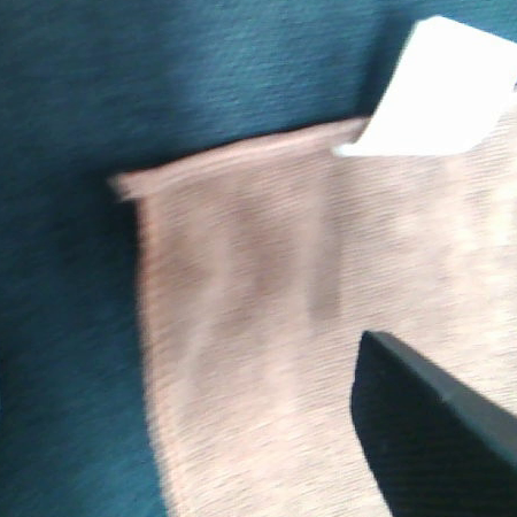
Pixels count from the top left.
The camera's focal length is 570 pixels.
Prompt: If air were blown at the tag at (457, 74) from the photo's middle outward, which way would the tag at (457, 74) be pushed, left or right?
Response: right

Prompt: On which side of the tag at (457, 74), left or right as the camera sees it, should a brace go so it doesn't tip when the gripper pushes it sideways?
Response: right

